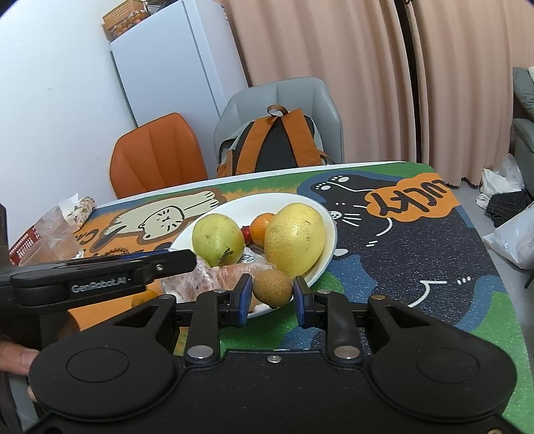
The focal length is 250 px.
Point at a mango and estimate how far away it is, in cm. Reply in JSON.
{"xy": [217, 239], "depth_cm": 26.3}
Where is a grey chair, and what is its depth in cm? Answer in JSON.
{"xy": [300, 97], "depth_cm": 76.1}
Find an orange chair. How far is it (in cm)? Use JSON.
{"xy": [157, 154], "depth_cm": 107.2}
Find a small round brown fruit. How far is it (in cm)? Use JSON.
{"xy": [272, 284], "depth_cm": 13.7}
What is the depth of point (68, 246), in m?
0.39
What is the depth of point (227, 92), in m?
1.03
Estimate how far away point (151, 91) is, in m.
1.01
